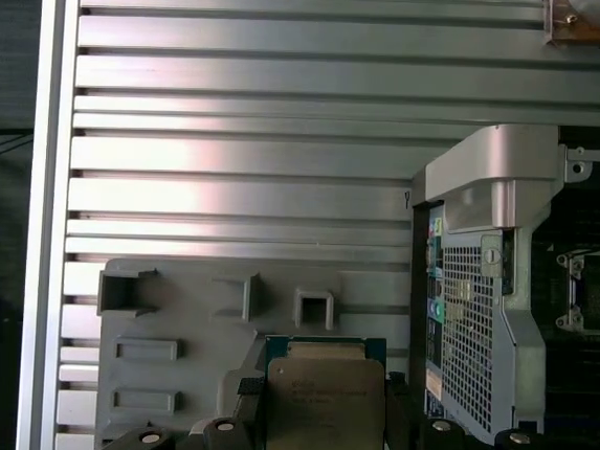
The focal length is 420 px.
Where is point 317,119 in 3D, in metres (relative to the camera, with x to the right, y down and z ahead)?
(0.017, -0.100, 0.398)

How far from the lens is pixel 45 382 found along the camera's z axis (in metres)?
0.382

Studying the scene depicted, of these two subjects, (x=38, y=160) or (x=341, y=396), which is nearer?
(x=341, y=396)

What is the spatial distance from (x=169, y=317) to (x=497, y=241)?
11.14 inches

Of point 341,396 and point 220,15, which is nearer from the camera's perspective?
point 341,396

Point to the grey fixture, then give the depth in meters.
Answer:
(206, 331), 0.378 meters

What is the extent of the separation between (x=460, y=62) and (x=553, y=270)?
0.701 ft

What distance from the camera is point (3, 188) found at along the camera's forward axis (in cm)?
125.7

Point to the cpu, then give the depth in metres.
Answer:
(323, 408), 0.148 metres

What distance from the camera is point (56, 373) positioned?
382 mm

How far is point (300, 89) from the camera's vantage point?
0.400 meters

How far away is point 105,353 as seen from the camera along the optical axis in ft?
1.235

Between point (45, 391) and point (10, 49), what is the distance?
1.327 m

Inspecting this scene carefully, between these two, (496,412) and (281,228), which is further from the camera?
(281,228)

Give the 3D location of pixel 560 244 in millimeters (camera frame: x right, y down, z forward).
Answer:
(232, 17, 367)

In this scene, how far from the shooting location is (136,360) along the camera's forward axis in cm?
37.5

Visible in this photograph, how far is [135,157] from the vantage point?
395mm

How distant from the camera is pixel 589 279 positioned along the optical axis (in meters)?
0.365

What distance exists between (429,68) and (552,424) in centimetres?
34.1
